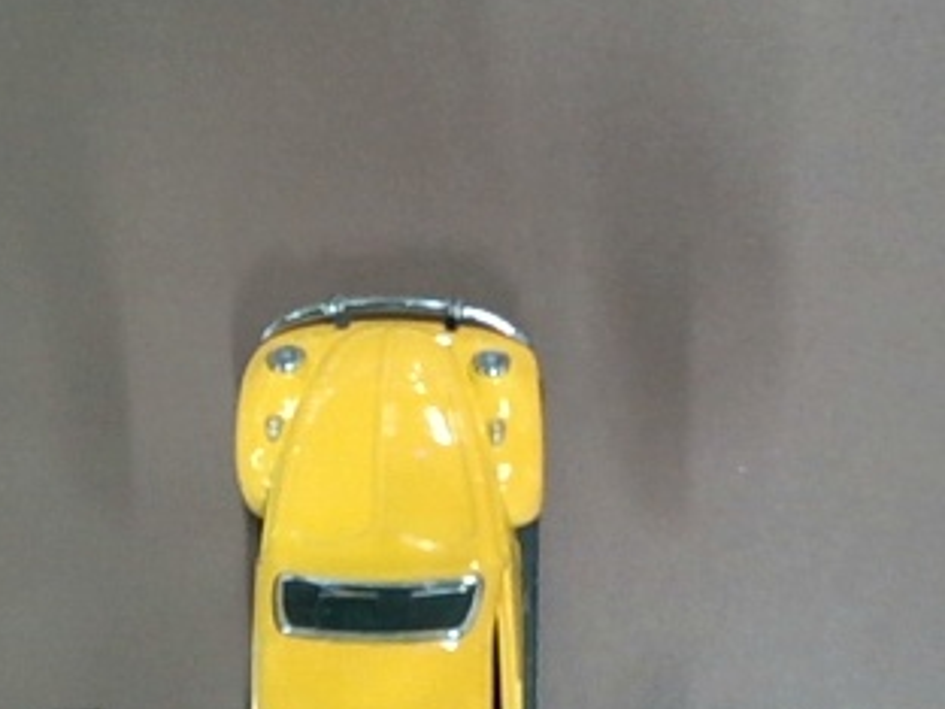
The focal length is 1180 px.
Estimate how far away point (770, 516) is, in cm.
19.3
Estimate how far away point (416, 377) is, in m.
0.172
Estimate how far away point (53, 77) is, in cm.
18.4
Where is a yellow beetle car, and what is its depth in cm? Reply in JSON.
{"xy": [389, 413], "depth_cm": 17.0}
